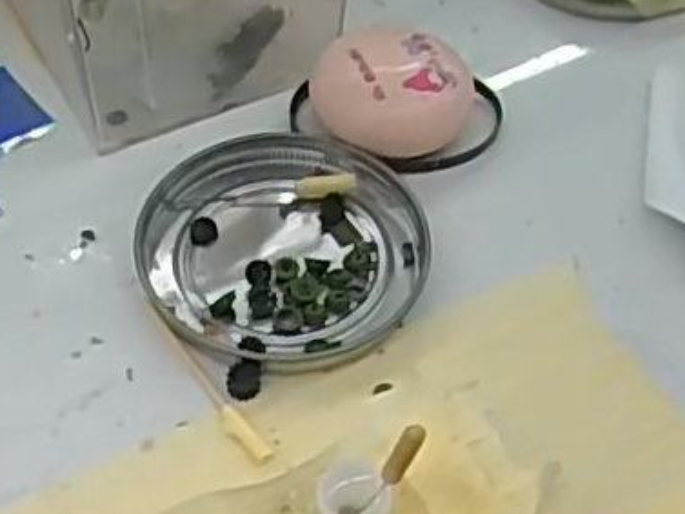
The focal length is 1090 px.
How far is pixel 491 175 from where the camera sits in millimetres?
331

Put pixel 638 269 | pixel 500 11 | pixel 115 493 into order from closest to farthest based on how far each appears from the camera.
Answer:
pixel 115 493, pixel 638 269, pixel 500 11

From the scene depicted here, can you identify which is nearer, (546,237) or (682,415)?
(682,415)

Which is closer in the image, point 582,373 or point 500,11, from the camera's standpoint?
point 582,373

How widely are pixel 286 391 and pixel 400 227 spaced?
6.3 centimetres

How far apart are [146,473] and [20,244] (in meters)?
0.083

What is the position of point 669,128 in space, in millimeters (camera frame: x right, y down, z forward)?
(100, -40, 336)

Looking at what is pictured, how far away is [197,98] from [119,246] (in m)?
0.059

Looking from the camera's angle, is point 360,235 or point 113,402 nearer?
point 113,402

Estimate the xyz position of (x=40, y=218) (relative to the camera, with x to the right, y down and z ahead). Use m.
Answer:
(-0.087, -0.011, 0.314)

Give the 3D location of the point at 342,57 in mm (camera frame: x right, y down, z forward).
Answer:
(0, -60, 329)

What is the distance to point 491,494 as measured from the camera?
0.753ft

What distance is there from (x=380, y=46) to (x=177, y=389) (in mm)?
123

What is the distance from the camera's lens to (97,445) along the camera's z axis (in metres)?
0.269

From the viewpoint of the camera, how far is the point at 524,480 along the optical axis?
0.760 ft

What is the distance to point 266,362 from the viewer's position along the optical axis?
285 mm

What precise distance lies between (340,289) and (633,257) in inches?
3.33

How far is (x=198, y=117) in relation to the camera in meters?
0.342

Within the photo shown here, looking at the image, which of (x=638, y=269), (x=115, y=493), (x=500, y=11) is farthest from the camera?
(x=500, y=11)

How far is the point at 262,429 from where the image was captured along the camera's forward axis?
27.2 cm

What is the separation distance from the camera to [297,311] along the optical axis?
0.295 meters

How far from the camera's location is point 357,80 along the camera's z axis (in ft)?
1.059

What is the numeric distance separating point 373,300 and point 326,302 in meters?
0.013
